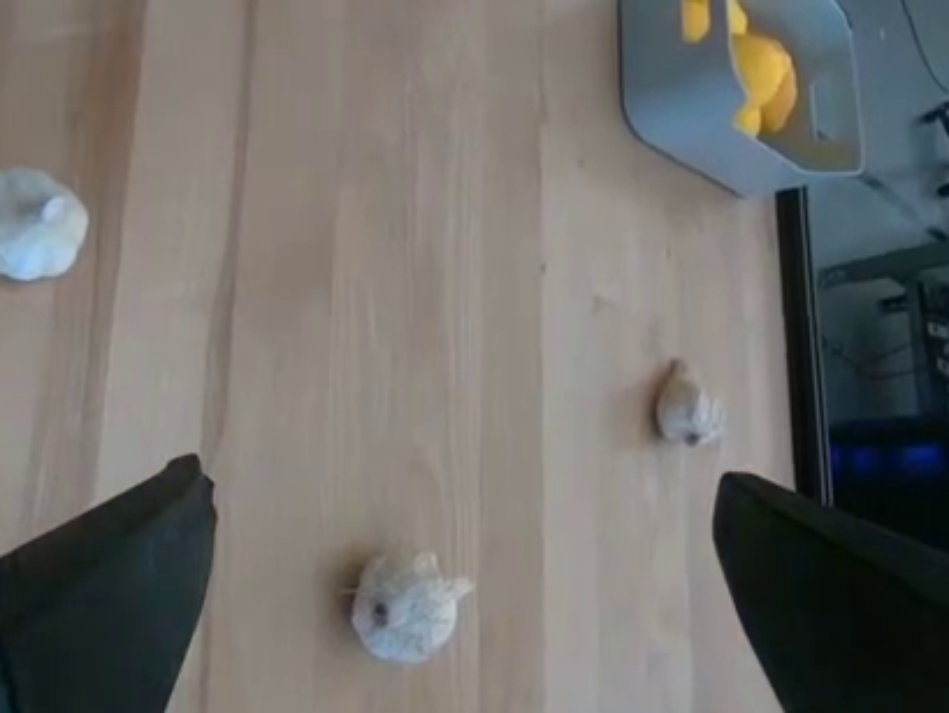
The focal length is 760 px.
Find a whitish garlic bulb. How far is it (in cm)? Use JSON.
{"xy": [404, 616], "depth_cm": 29.3}
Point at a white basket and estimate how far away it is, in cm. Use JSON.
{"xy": [683, 84], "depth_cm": 47.0}
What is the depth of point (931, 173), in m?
3.69
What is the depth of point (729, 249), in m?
0.58
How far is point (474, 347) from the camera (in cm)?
38.9
